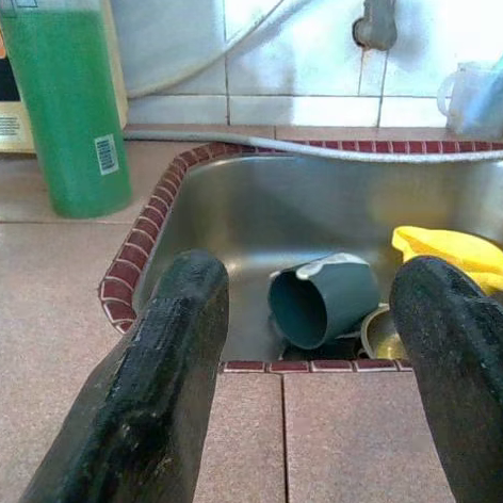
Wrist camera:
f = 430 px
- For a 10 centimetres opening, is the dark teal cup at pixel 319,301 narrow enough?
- Yes
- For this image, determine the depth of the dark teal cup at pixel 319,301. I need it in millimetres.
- Approx. 418 millimetres
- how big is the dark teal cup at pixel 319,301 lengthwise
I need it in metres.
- Approx. 0.112 metres
